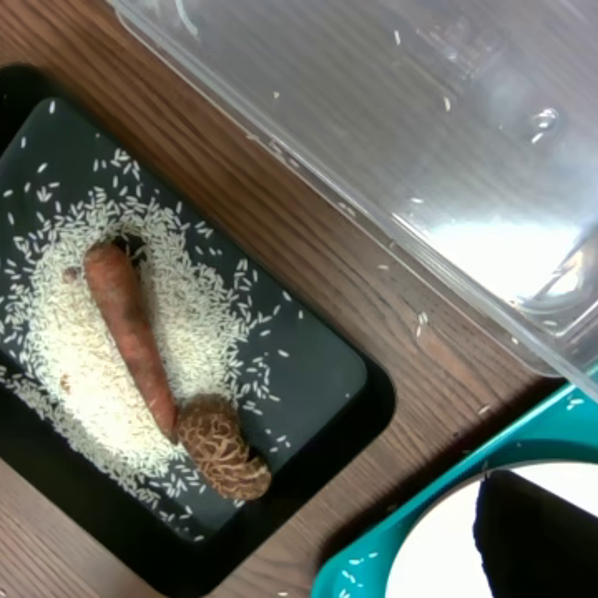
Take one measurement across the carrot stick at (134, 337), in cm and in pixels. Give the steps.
Real size ≈ 12.3 cm
Edge pixels: (98, 244), (174, 441)
Apparent size = √((174 - 98)² + (441 - 244)²) = 211 px
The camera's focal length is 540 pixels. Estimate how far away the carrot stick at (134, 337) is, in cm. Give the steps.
Distance from the camera = focal length × real size / apparent size = 540 × 12.3 / 211 = 31.5 cm
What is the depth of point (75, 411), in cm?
34.0
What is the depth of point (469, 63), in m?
0.270
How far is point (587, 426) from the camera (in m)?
0.296
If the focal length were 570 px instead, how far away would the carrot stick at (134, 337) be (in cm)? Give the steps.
Distance from the camera = focal length × real size / apparent size = 570 × 12.3 / 211 = 33.2 cm
